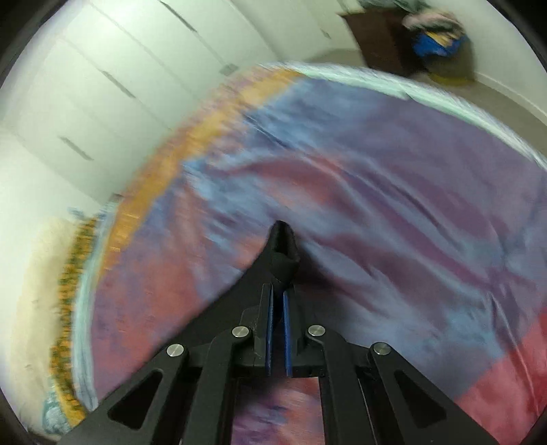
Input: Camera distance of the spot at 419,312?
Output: About 141 millimetres
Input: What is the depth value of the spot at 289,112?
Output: About 398 millimetres
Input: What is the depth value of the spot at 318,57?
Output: About 1848 millimetres
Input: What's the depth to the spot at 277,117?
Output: About 412 millimetres
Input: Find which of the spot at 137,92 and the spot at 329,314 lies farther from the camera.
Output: The spot at 137,92
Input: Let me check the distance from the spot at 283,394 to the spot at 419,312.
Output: About 153 millimetres
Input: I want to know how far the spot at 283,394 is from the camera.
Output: About 170 millimetres
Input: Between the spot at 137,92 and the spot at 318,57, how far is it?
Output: About 2041 millimetres
